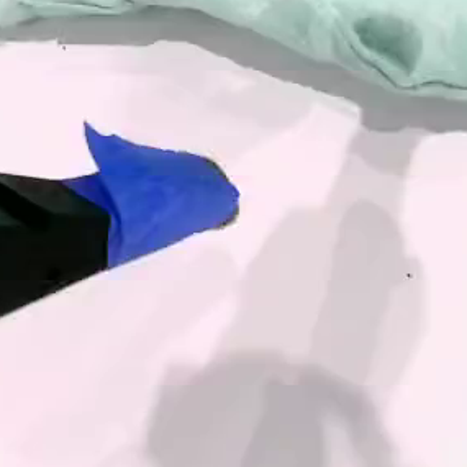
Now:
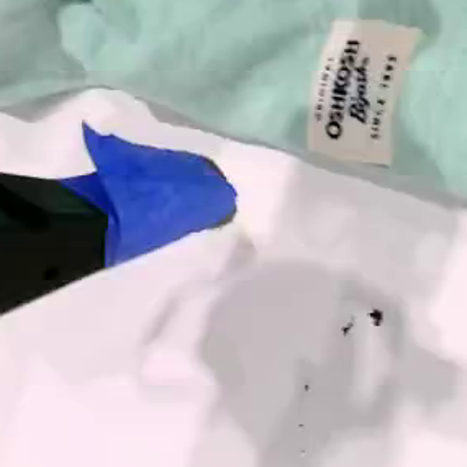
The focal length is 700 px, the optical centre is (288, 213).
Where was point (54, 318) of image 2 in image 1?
[231, 444]
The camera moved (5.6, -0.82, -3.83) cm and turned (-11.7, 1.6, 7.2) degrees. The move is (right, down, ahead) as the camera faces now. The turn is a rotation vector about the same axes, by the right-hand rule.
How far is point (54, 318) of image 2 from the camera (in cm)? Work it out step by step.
In image 1: (231, 444)
Lens distortion: too large to triangulate
Estimated depth ~ 20.7 cm
